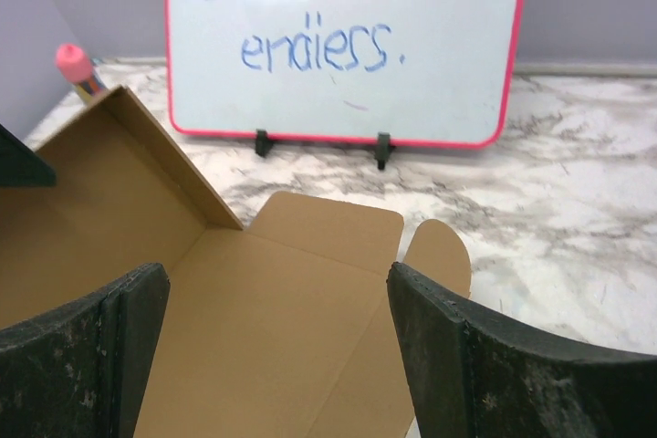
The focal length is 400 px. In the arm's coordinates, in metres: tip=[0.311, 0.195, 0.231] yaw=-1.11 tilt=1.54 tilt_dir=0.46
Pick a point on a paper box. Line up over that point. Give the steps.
Paper box: pixel (277, 364)
Going straight down, the gripper lands at: (335, 392)
Gap right in the picture ≈ -0.043 m
Gap up in the picture ≈ 0.024 m
Picture right, in the arm's axes = (cos(yaw), sin(yaw)) = (cos(-1.11), sin(-1.11)) = (0.445, -0.896)
Picture up, in the arm's axes = (-sin(yaw), cos(yaw)) = (0.896, 0.445)
Move = gap right × picture right + gap up × picture up = -0.043 × (0.445, -0.896) + 0.024 × (0.896, 0.445) = (0.002, 0.049) m
Target = tip + move = (0.311, 0.195) + (0.002, 0.049) = (0.313, 0.244) m
Distance to move = √(0.002² + 0.049²) = 0.049 m
Lined up before moving (within 0.02 m)? 0.049 ≥ 0.02, so no
